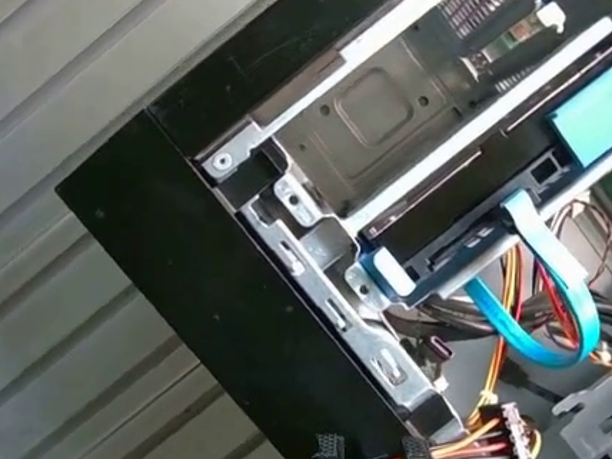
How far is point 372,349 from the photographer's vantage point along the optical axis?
17.2cm

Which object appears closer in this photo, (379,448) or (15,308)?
(379,448)

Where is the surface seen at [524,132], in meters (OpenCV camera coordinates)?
(0.071, -0.032, 0.180)

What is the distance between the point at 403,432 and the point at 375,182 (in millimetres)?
187

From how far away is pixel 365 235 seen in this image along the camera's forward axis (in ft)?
0.61

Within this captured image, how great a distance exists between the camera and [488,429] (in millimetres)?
172

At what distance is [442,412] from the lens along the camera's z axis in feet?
0.57

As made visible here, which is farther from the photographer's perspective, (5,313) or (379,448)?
(5,313)

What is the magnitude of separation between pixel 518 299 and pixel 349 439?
0.451 ft

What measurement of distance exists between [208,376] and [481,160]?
0.24 meters

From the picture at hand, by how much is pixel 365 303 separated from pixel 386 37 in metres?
0.08

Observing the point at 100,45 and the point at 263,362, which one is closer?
the point at 263,362

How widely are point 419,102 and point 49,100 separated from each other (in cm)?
21.6

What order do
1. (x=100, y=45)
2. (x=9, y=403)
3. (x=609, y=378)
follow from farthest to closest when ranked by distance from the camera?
1. (x=9, y=403)
2. (x=100, y=45)
3. (x=609, y=378)

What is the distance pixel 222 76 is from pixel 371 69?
0.608ft

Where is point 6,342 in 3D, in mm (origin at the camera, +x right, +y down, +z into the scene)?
(-183, 69, 352)

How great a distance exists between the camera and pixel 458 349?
344 millimetres

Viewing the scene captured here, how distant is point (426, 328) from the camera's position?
0.27 meters

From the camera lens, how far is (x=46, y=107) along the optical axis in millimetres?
338

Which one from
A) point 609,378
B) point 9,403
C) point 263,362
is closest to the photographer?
point 263,362

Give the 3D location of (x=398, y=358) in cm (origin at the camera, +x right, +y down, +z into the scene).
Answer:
(2.8, 4.0, 17.2)

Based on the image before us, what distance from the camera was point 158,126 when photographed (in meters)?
0.16

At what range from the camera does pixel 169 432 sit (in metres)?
0.36
